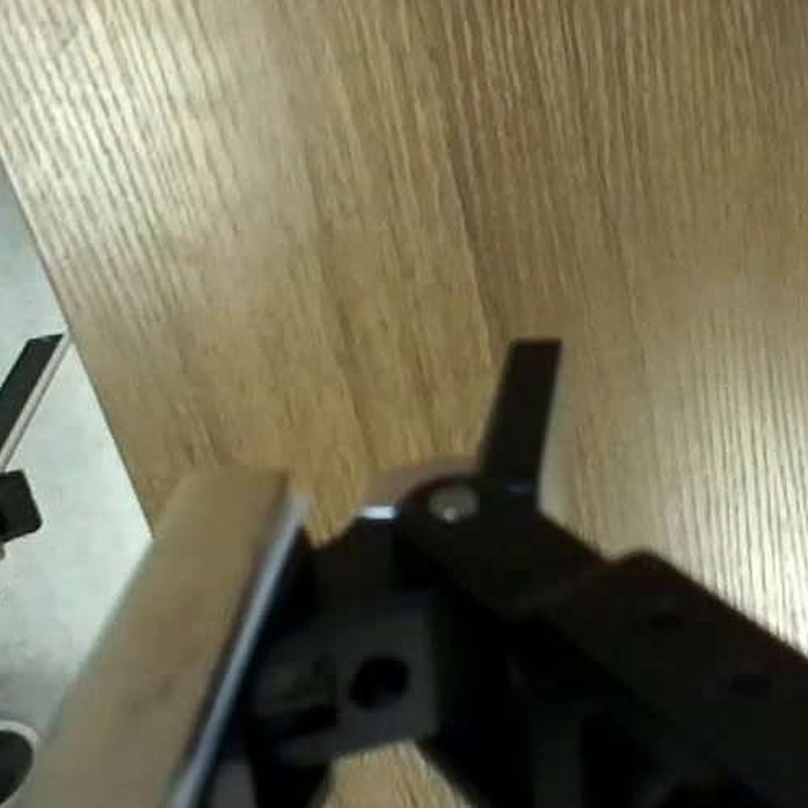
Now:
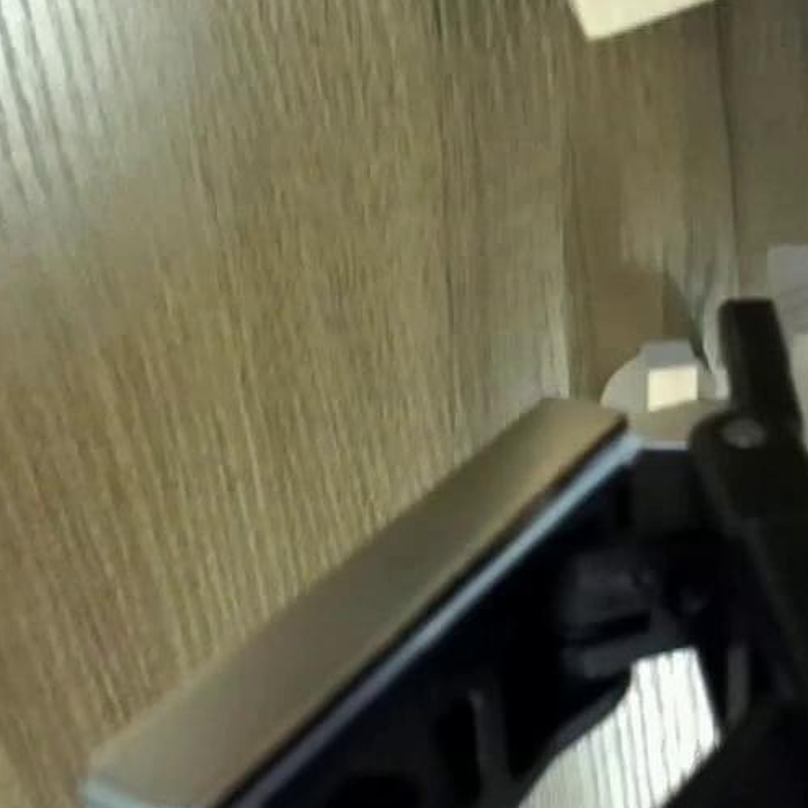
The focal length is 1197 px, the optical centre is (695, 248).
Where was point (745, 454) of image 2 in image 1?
on the gripper
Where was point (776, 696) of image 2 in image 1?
on the gripper
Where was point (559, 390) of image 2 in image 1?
out of view
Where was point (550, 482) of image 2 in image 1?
on the gripper
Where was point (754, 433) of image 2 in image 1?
on the gripper
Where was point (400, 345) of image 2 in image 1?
out of view
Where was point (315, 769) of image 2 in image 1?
on the gripper
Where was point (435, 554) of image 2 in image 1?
on the gripper
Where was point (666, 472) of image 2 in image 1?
on the gripper
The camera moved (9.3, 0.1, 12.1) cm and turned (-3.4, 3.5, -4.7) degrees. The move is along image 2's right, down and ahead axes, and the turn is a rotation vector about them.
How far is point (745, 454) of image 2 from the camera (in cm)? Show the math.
In image 1: it moves with the camera, so can't triangulate
Estimated depth ≈ 12.2 cm
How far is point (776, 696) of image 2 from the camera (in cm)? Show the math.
In image 1: it moves with the camera, so can't triangulate
Estimated depth ≈ 9.0 cm
